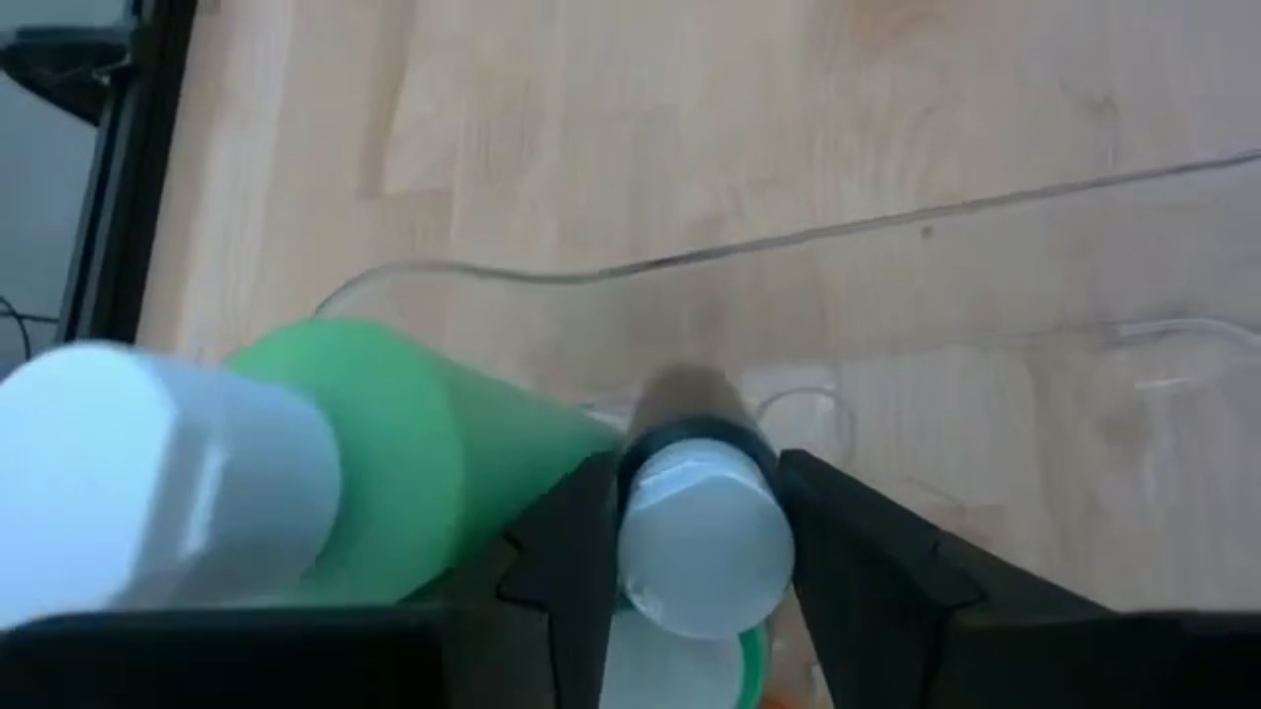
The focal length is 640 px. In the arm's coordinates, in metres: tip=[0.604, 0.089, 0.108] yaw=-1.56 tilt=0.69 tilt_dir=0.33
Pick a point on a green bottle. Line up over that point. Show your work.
Green bottle: pixel (375, 463)
Going straight down, the gripper lands at: (694, 471)
Offset right in the image ≈ -0.027 m
Offset up in the image ≈ -0.004 m
Image right, in the arm's axes = (cos(yaw), sin(yaw)) = (cos(-1.56), sin(-1.56)) = (0.011, -1.000)
Image up, in the arm's axes = (-sin(yaw), cos(yaw)) = (1.000, 0.011)
Move = offset right × image right + offset up × image up = -0.027 × (0.011, -1.000) + (-0.004) × (1.000, 0.011) = (-0.004, 0.027) m
New position = tip + move = (0.604, 0.089) + (-0.004, 0.027) = (0.600, 0.116) m
Distance to move = √((-0.004)² + 0.027²) = 0.027 m
Lined up before the move (within 0.02 m)? 0.027 ≥ 0.02, so no
